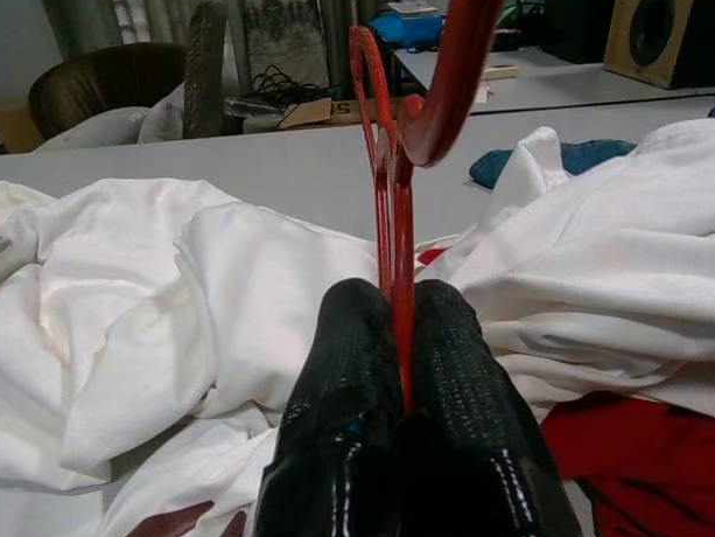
Question: I'd like the distance from the camera to pixel [610, 280].
Answer: about 0.148 meters

Question: I'd like the distance from the camera to pixel [654, 139].
Answer: about 0.217 meters

Question: I'd like the distance from the camera to pixel [600, 187].
Answer: about 0.198 meters

Question: I'd like the distance from the camera to pixel [685, 424].
Answer: about 0.157 meters

Question: I'd like the distance from the camera to pixel [581, 263].
Answer: about 0.159 meters

Question: I'd like the distance from the camera to pixel [404, 286].
Answer: about 0.083 meters

